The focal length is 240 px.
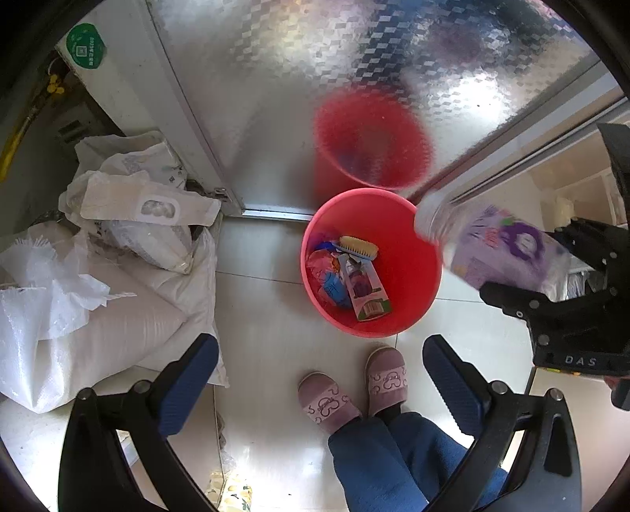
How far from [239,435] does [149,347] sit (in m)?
0.346

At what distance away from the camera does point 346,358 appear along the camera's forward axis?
509 mm

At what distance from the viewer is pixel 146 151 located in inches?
7.94

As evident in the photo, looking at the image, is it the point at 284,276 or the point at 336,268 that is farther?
the point at 284,276

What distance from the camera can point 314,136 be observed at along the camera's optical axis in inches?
9.00

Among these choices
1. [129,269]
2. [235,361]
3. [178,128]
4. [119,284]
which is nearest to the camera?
[178,128]

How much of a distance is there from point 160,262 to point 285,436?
47.3 cm

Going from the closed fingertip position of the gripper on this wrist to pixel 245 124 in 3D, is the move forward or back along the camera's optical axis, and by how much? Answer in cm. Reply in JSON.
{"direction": "forward", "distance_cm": 7.6}

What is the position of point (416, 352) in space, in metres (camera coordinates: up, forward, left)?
(-0.218, 0.529, -0.244)

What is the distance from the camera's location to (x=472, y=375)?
0.223 feet

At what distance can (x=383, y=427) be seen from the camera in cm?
40.7

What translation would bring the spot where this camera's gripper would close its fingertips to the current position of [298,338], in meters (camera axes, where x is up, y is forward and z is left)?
(-0.126, 0.372, 0.041)

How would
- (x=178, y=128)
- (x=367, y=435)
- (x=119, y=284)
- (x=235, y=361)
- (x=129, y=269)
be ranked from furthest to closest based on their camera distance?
1. (x=235, y=361)
2. (x=367, y=435)
3. (x=129, y=269)
4. (x=119, y=284)
5. (x=178, y=128)

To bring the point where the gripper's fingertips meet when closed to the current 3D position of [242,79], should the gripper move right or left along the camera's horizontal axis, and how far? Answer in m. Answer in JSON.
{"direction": "left", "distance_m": 0.060}

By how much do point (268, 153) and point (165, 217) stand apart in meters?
0.177

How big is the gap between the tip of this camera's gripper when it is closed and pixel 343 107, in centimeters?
18.3

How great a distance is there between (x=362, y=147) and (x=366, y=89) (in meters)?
0.088

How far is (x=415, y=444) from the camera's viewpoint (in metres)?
0.345

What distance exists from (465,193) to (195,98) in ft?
1.131

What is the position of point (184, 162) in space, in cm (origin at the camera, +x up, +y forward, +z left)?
(13.0, 25.6, 17.3)

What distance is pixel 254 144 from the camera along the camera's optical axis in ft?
0.807

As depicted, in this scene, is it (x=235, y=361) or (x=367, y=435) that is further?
(x=235, y=361)

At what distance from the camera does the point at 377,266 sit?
0.468 metres

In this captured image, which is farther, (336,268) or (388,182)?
(336,268)

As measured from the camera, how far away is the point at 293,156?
0.895 feet

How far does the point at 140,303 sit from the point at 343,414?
0.429 m

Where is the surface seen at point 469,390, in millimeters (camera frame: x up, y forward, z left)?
(-43, 62, -52)
